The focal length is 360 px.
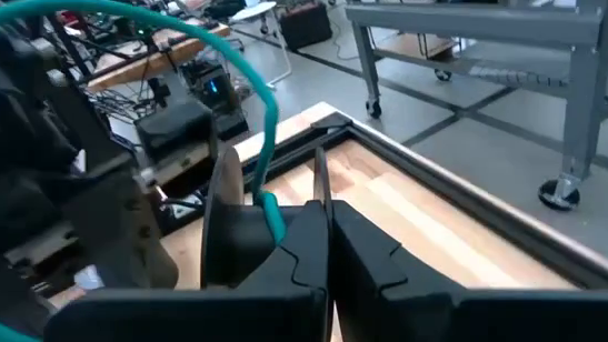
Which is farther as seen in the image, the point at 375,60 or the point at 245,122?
the point at 245,122

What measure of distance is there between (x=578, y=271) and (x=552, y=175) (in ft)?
4.518

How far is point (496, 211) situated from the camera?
408mm

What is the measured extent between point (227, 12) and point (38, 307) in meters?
3.630

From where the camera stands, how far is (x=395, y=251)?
0.073 m

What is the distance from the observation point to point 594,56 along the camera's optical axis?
3.228 feet

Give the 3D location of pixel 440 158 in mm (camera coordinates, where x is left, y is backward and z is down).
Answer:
(-672, -1788, -65)

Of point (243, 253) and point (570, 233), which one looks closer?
point (243, 253)

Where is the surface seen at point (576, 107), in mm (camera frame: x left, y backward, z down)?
(-829, -1107, -196)

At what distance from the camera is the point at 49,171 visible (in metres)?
0.145

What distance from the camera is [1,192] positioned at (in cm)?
13.3

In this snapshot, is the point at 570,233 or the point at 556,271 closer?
the point at 556,271

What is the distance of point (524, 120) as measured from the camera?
6.010ft

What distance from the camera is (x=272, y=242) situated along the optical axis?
0.388ft

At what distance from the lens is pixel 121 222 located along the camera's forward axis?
0.156 m

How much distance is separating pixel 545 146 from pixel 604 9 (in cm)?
84.7

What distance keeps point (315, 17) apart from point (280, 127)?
3576mm
